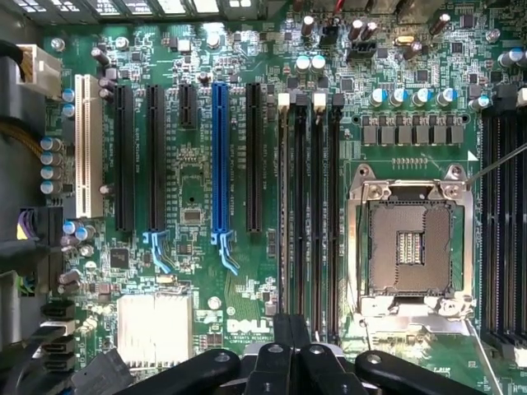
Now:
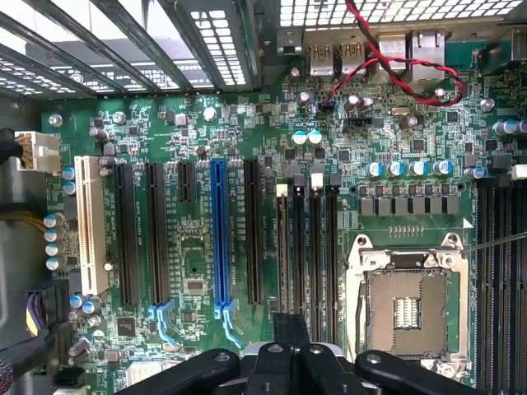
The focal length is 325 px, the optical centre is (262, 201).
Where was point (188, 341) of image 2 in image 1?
[182, 275]
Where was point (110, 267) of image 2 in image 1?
[106, 190]
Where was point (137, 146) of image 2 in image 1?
[140, 72]
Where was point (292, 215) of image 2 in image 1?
[293, 143]
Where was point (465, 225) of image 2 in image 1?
[470, 158]
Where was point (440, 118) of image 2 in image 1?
[444, 49]
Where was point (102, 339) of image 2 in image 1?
[94, 271]
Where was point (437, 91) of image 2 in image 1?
[442, 17]
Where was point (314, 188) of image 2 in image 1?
[317, 108]
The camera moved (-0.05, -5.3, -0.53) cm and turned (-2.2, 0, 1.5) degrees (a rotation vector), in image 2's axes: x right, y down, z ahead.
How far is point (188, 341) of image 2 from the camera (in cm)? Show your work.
Same point in image 1: (182, 275)
Lens distortion: small
With the camera's turn undone = (182, 275) rotated by (2.2, 0, -1.5) degrees = (184, 264)
Parallax in y = 264 − 341 = -77 px
Pixels from centre = 264 − 201 = 63 px
Depth = (focal length × move down − pixels from centre × move ahead) / parallax = (325 × (-5.3) − 63 × (-0.53)) / (-77) = (-1722.5 − (-33.39)) / (-77) = -1689.11 / (-77) = 21.9 cm
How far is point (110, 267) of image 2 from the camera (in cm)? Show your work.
Same point in image 1: (106, 190)
Lens distortion: small
With the camera's turn undone = (106, 190) rotated by (2.2, 0, -1.5) degrees = (105, 182)
Parallax in y = 182 − 267 = -85 px
Pixels from centre = 182 − 201 = -19 px
Depth = (focal length × move down − pixels from centre × move ahead) / parallax = (325 × (-5.3) − (-19) × (-0.53)) / (-85) = (-1722.5 − 10.07) / (-85) = -1732.57 / (-85) = 20.4 cm
